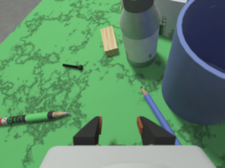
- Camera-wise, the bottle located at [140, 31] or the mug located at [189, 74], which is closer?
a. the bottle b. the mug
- b. the mug
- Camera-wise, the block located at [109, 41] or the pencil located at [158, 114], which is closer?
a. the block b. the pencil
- b. the pencil
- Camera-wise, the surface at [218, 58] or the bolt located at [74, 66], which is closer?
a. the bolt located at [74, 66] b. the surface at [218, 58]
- b. the surface at [218, 58]
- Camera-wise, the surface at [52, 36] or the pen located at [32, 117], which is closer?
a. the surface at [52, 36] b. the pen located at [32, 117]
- b. the pen located at [32, 117]
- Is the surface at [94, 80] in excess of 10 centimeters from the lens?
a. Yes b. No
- a. Yes
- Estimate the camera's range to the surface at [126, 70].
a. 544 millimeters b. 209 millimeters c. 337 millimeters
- b. 209 millimeters
